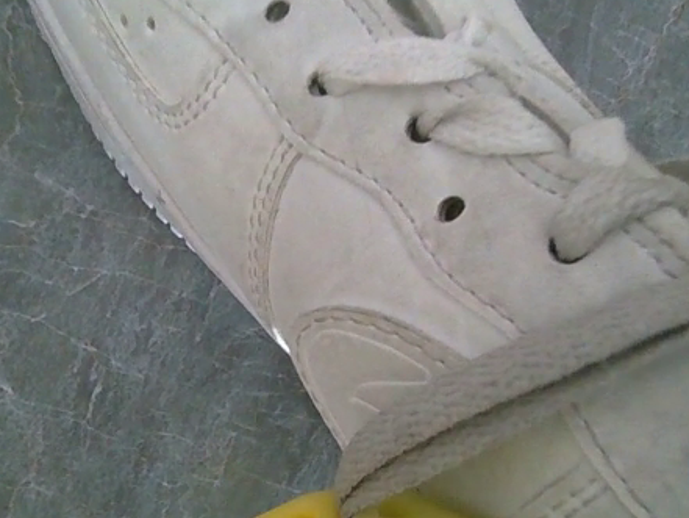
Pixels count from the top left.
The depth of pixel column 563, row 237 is 70 mm.
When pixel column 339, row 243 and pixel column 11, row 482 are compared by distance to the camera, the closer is pixel column 339, row 243.
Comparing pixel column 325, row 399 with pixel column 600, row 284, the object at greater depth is pixel column 325, row 399.
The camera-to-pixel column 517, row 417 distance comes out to 66 mm.
